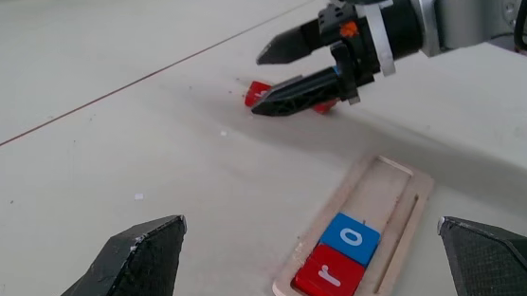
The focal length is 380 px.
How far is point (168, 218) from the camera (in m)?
0.095
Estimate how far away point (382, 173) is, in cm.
29.2
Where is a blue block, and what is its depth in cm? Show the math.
Pixel: (347, 234)
Edges: (328, 226), (374, 250)
Apparent size = √((374 − 328)² + (250 − 226)²) = 52 px
Physical size ≈ 3.1 cm
Depth = focal length × physical size / apparent size = 380 × 3.1 / 52 = 22.7 cm
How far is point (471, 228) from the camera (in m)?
0.087
